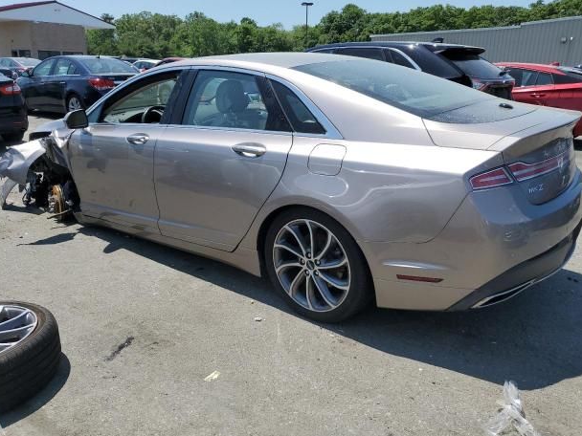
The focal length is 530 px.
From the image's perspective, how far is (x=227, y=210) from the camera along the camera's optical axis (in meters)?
3.54

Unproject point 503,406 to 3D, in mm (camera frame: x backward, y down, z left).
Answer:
(-2519, 907, -1017)

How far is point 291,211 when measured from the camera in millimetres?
3225

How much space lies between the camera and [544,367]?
2.82 metres

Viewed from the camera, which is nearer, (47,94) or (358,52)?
(358,52)

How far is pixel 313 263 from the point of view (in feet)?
10.6

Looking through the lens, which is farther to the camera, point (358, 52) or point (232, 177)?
point (358, 52)

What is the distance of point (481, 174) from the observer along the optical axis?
2.59m

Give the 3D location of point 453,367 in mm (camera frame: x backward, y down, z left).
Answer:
(-2867, 818, -886)

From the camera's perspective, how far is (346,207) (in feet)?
9.53

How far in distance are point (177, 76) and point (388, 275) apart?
2288 millimetres

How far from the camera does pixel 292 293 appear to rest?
11.2ft

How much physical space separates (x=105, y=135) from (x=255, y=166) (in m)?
1.74

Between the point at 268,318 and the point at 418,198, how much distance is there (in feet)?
4.40

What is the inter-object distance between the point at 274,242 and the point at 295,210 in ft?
1.01

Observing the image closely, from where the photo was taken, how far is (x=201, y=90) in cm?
387

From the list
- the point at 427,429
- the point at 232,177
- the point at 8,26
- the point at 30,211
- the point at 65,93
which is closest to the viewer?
the point at 427,429

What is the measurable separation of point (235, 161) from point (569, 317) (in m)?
2.36

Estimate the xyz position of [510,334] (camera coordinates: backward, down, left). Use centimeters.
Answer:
(-316, 70, -132)

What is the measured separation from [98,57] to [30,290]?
967cm

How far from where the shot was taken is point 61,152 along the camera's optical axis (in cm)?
499

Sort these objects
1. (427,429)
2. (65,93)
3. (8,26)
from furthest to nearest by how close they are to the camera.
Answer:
(8,26) > (65,93) > (427,429)

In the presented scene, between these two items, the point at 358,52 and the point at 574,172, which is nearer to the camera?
the point at 574,172
